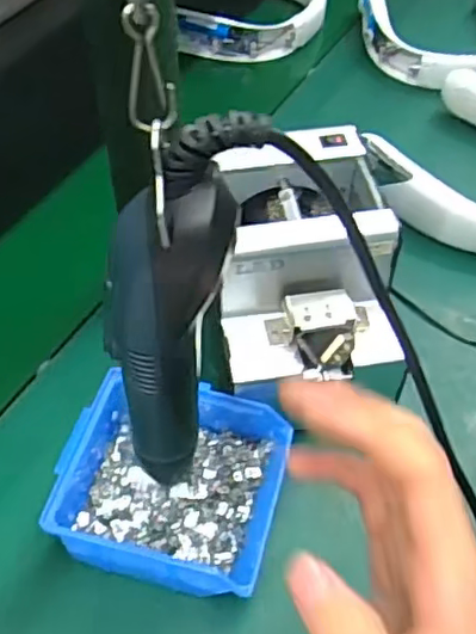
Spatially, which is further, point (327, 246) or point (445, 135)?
point (445, 135)

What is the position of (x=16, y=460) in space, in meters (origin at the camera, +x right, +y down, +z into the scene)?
(-0.163, 0.105, 0.529)

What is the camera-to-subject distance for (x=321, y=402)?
283 millimetres

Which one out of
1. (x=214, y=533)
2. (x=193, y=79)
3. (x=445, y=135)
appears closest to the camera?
(x=214, y=533)

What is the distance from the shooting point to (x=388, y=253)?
1.611ft

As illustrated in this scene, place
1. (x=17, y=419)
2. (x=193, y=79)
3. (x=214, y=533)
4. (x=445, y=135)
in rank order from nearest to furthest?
(x=214, y=533) < (x=17, y=419) < (x=445, y=135) < (x=193, y=79)

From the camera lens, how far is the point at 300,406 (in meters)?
0.285

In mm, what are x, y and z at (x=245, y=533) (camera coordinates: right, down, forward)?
(5, 142, 477)

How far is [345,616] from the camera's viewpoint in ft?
0.861

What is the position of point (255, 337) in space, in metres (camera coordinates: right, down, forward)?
(0.013, 0.014, 0.507)

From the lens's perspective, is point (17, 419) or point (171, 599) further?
point (17, 419)

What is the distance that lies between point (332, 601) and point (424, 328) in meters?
0.390

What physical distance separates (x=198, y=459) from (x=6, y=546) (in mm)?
143

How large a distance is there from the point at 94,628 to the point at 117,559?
0.053 metres

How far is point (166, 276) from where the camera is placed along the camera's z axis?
24.2 centimetres

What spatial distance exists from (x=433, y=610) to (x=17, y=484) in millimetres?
344

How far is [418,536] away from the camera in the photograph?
0.264 metres

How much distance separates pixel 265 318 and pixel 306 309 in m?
0.035

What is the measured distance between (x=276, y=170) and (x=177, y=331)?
0.978 feet

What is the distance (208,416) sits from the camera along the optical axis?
0.529 metres

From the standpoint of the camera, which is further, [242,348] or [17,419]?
[17,419]

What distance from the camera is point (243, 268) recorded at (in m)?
0.476

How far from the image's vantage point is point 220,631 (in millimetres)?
467
